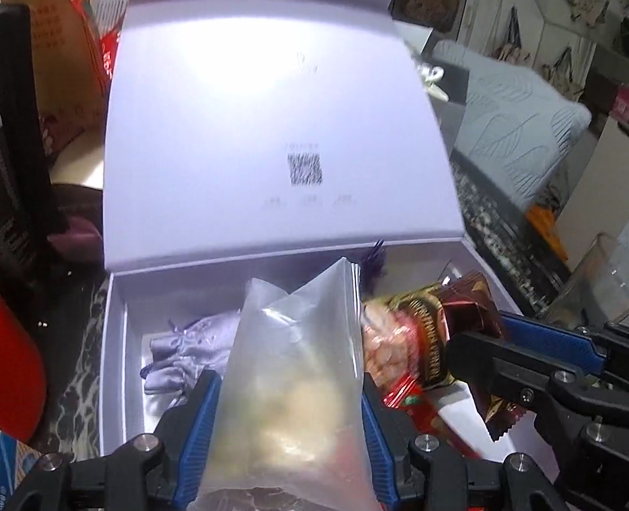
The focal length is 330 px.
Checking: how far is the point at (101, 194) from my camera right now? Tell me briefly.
Maybe 7.3 inches.
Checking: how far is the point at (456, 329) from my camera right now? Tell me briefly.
Maybe 4.6 inches.
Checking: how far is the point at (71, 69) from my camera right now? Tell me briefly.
Maybe 5.8 inches.
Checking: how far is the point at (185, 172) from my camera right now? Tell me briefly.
Maybe 6.4 inches.
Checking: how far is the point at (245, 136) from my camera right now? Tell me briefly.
Maybe 6.9 inches.
